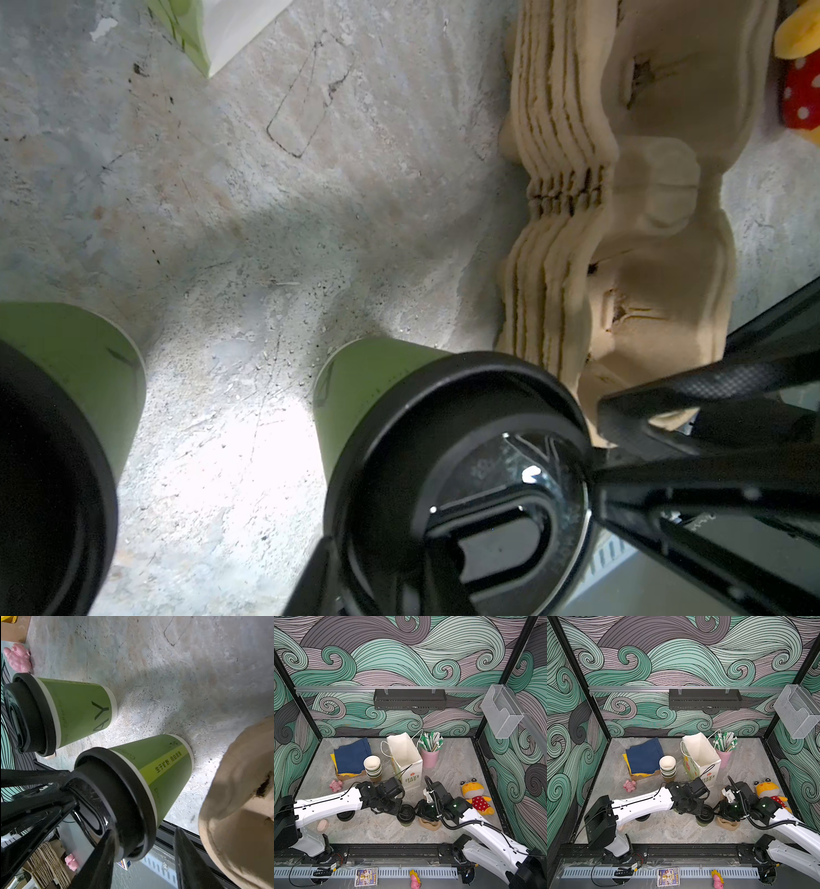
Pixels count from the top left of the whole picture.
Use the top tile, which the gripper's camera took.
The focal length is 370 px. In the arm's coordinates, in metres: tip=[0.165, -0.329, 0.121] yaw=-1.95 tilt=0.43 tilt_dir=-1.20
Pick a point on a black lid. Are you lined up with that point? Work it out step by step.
Black lid: at (459, 477)
Going straight down, the gripper lands at: (370, 558)
Gap right in the picture ≈ 0.019 m
Gap up in the picture ≈ 0.022 m
Picture right, in the arm's axes = (cos(yaw), sin(yaw)) = (cos(-1.95), sin(-1.95)) = (-0.370, -0.929)
Picture up, in the arm's axes = (-sin(yaw), cos(yaw)) = (0.929, -0.370)
Move = gap right · picture right + gap up · picture up = 0.019 · (-0.370, -0.929) + 0.022 · (0.929, -0.370) = (0.013, -0.026) m
Goal = tip + move = (0.165, -0.329) + (0.013, -0.026) = (0.178, -0.355) m
Distance to move = √(0.013² + (-0.026)²) = 0.029 m
Lined up (within 0.02 m)? 0.029 ≥ 0.02, so no
